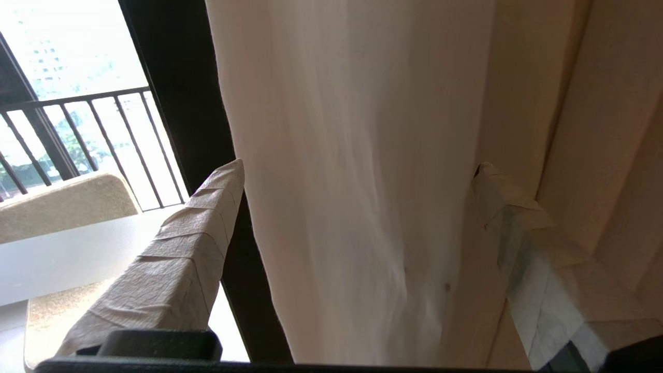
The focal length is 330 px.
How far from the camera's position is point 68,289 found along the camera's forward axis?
1487 millimetres

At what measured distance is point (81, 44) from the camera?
1586 millimetres

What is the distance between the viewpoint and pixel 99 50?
1.62 meters

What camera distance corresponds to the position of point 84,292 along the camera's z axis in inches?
57.44

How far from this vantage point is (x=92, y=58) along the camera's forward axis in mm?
1625

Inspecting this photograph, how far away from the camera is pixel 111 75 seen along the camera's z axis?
5.521ft

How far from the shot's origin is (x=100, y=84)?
1.68 meters
